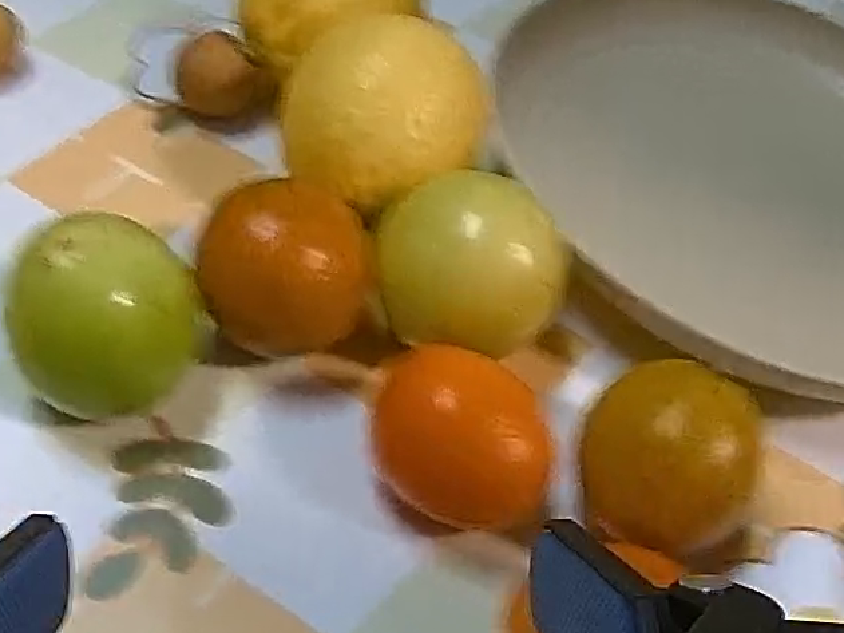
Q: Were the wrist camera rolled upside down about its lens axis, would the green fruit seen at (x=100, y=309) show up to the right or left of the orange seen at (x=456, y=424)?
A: right
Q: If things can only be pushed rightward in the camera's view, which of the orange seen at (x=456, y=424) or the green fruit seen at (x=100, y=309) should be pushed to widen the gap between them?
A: the orange
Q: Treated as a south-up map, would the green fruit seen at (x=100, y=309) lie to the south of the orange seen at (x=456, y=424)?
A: yes
